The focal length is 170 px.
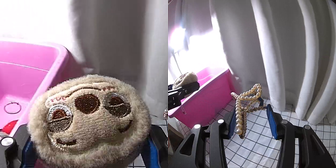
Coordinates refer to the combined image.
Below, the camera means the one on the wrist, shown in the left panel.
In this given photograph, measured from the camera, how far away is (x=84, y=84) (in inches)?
3.85

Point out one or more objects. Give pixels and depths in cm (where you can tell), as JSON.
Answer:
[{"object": "metal ring", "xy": [13, 107]}, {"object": "fuzzy beige plush sloth-face charm", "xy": [89, 125], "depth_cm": 8.2}]

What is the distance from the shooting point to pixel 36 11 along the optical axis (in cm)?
27.8

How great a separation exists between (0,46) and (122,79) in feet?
1.015

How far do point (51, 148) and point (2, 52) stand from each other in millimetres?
338

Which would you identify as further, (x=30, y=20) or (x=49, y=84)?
(x=30, y=20)

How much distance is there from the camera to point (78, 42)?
0.878ft

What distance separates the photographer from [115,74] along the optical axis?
40.5 cm

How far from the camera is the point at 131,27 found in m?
0.307

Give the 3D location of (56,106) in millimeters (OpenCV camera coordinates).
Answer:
(-16, 13, 91)

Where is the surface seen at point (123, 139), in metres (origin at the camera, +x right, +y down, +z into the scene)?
(0.021, 0.030, 0.083)

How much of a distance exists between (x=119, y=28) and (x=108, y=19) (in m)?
0.032

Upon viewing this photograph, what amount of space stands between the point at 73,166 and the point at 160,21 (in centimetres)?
26.3

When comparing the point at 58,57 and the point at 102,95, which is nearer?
the point at 102,95

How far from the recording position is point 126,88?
0.097 metres

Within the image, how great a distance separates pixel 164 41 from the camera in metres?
0.258

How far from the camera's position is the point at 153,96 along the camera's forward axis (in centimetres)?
35.7
